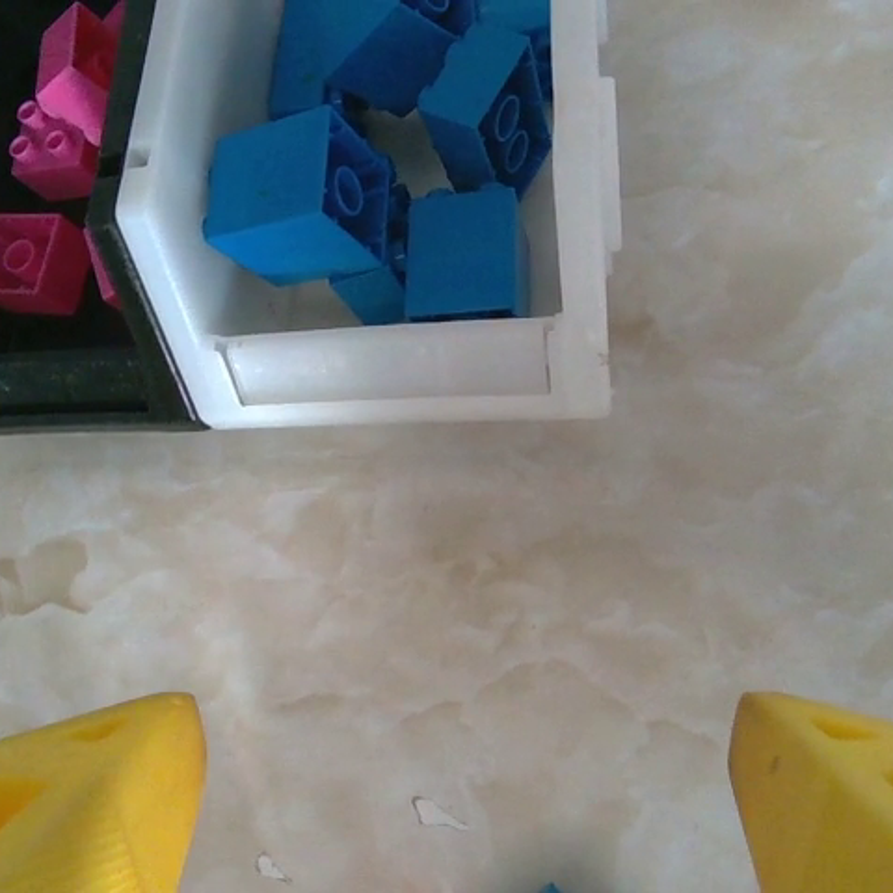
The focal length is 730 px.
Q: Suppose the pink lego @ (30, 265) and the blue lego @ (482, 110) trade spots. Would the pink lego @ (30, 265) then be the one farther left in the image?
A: no
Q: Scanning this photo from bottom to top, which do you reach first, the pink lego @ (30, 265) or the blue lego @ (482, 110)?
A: the pink lego
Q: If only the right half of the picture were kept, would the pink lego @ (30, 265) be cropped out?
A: yes
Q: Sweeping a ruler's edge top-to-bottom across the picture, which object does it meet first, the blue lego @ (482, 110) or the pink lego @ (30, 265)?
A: the blue lego
